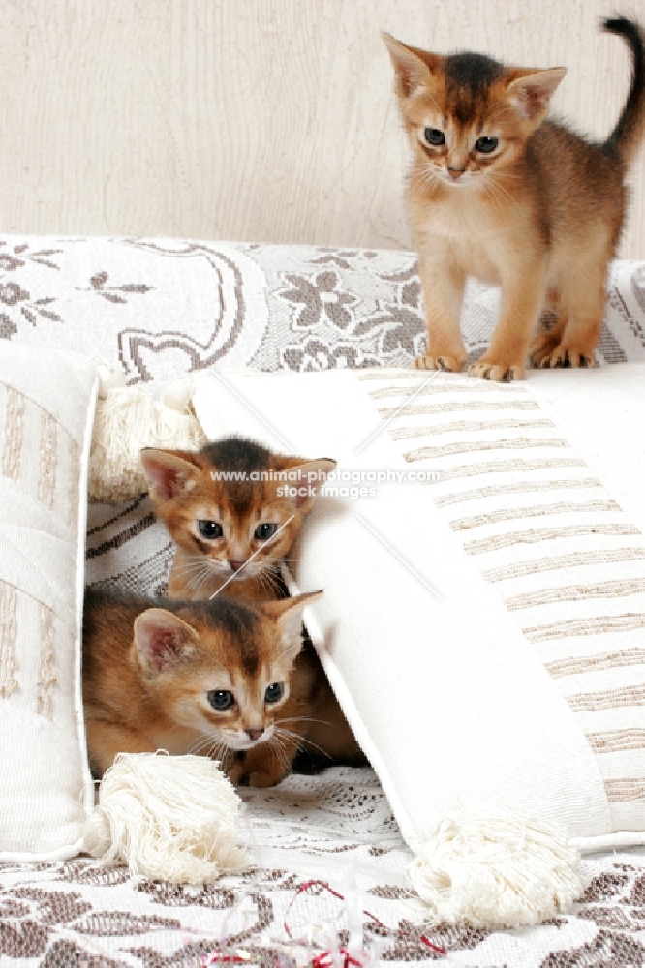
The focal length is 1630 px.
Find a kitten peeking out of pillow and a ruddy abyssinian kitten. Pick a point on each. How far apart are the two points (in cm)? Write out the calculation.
Kitten peeking out of pillow: pixel (230, 514), depth: about 90.8 cm
Ruddy abyssinian kitten: pixel (207, 684), depth: about 83.7 cm
Offset in the image plane: about 8.7 cm
Depth offset = 90.8 - 83.7 = 7.1 cm
Straight-line distance = sqrt(offset in the image plane^2 + depth offset^2) = sqrt(8.7^2 + 7.1^2) = 11.2 cm
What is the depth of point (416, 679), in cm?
80.6
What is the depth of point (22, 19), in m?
1.219
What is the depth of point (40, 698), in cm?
80.1
